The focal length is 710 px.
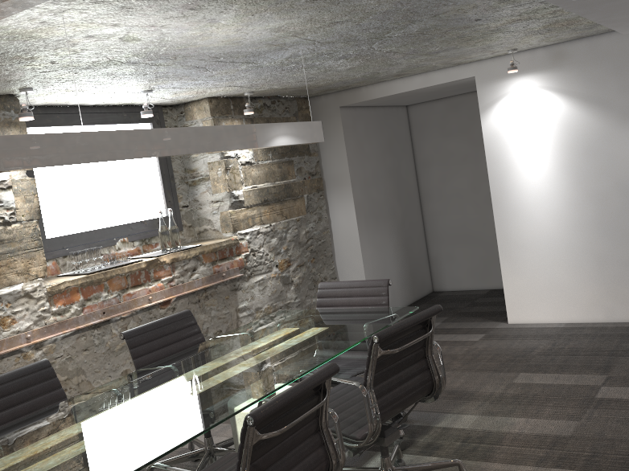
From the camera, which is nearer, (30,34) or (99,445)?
(99,445)

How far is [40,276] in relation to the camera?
162 inches

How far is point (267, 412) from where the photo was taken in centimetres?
205

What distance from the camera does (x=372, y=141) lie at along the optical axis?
6810mm

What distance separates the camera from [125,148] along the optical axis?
8.84ft

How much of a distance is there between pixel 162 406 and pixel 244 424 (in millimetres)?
742

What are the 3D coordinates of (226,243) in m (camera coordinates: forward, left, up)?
(5.37, 0.66, -0.06)

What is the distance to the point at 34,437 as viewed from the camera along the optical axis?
8.36ft

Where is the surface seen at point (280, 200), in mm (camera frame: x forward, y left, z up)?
(6006, 285, 294)

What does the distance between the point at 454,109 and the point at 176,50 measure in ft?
14.2

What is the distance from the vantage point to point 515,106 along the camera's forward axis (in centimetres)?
549

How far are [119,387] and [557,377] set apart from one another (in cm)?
267

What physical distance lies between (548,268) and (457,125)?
7.18 feet

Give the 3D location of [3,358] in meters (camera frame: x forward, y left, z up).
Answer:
(3.87, 1.65, -0.65)

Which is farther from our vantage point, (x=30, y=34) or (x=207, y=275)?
(x=207, y=275)

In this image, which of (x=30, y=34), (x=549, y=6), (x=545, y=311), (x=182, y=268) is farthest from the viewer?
(x=545, y=311)

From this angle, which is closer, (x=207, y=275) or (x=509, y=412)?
(x=509, y=412)

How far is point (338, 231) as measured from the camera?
659cm

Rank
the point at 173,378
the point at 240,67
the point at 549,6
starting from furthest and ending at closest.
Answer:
the point at 240,67 → the point at 549,6 → the point at 173,378

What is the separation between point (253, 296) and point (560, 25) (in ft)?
9.72

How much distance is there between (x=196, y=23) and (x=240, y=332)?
160 centimetres

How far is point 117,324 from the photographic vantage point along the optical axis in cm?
451

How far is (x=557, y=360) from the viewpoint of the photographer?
4.67 metres
